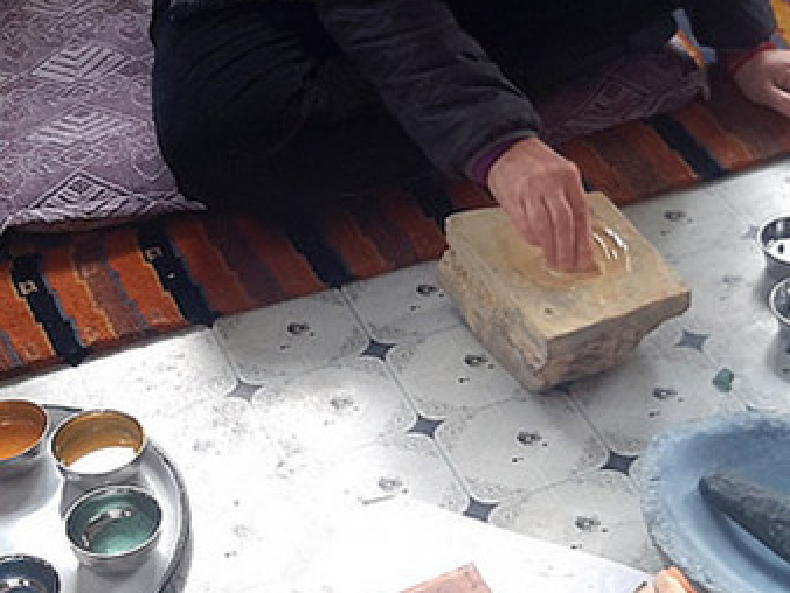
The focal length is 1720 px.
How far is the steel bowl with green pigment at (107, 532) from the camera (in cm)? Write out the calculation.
Opposite edges: (65, 527), (162, 527)
Actual size ≈ 9.8 cm
Size in the image = 162 - 65 = 97 px
Distance from the camera = focal length × actual size / size in the image = 1720 × 9.8 / 97 = 173.8 cm
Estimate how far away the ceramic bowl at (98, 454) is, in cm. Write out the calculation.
Opposite edges: (50, 443), (146, 443)
Actual size ≈ 10.2 cm
Size in the image = 146 - 50 = 96 px
Distance from the camera = focal length × actual size / size in the image = 1720 × 10.2 / 96 = 182.8 cm
